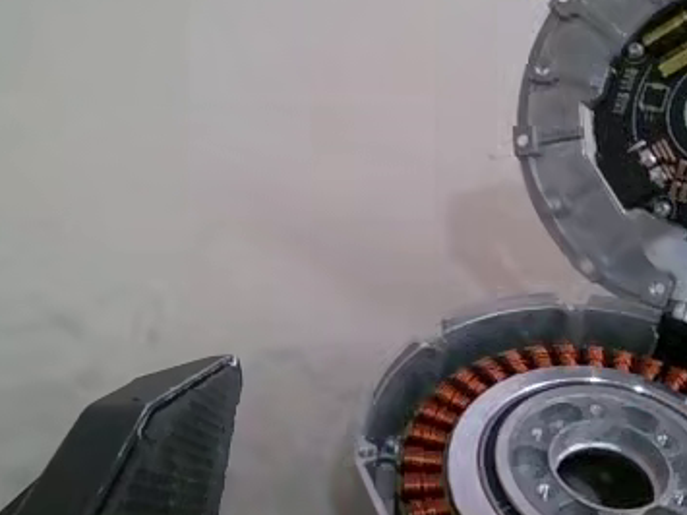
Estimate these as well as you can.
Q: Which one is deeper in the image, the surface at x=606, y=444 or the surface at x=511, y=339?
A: surface at x=511, y=339
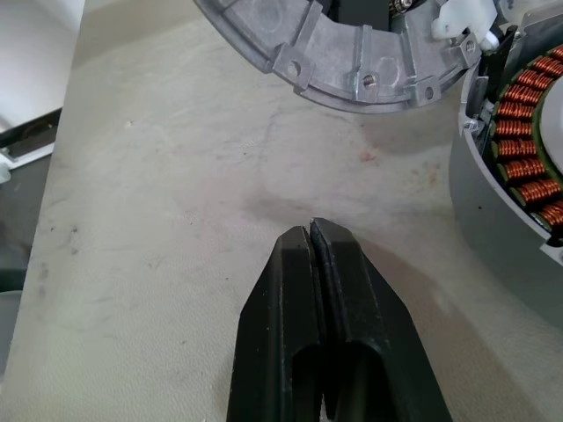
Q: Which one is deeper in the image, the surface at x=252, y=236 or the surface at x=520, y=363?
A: surface at x=252, y=236
